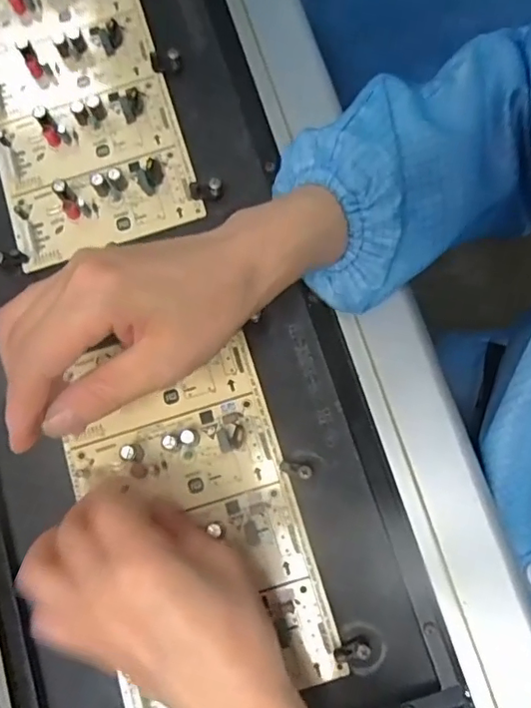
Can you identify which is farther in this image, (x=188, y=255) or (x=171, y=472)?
(x=171, y=472)

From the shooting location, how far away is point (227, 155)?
37.9 cm

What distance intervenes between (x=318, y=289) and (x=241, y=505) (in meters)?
0.14

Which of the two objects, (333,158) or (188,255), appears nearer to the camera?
(188,255)

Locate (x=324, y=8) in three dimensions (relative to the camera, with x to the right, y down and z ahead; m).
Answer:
(0.052, -0.301, 0.519)

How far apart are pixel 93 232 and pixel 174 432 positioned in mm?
145

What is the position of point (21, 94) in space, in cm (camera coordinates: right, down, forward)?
(-16.9, -17.8, 40.4)

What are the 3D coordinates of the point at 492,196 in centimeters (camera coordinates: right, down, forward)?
(12.1, -8.3, 30.7)

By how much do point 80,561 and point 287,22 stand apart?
1.173ft

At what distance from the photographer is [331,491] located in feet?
1.05

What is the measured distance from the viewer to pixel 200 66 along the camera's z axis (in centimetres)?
40.1

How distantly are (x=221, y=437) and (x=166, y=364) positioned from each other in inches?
3.77

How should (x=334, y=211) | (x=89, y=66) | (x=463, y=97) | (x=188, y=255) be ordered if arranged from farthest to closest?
(x=89, y=66) > (x=463, y=97) > (x=334, y=211) > (x=188, y=255)

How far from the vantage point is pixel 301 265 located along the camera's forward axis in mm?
272

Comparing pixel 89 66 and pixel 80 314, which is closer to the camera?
pixel 80 314

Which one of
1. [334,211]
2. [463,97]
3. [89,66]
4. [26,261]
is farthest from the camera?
[89,66]

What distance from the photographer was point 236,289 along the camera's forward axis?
0.25 m

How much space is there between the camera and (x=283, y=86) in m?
0.38

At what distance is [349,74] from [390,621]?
0.49m

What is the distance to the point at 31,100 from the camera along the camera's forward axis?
40.4 centimetres

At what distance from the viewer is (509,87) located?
30.8 centimetres

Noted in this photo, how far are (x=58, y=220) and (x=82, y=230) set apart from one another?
0.060 feet

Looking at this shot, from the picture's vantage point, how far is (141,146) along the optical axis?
38.8 centimetres
